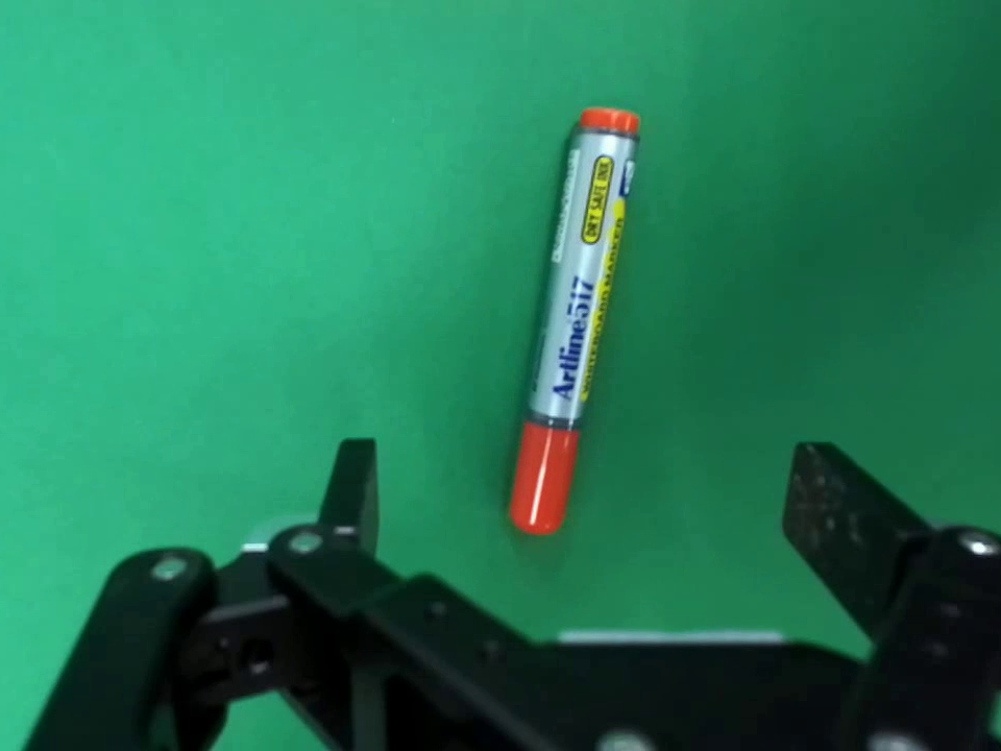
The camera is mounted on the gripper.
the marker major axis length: 12.7 cm.
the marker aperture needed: 1.7 cm.
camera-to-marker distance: 21.2 cm.
